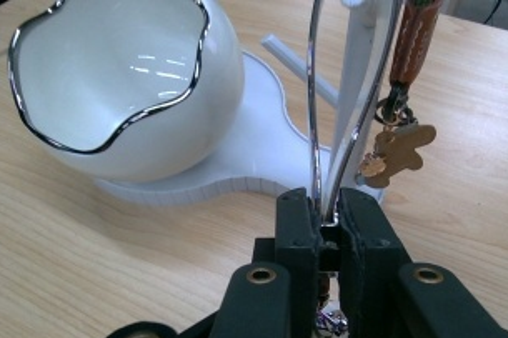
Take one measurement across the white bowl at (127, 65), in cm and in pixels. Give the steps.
True size ≈ 13.2 cm
Edges: (12, 90), (242, 90)
Size in pixels = 242 - 12 = 230 px
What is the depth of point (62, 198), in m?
0.256
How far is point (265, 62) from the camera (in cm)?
33.8
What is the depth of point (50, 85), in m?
0.230
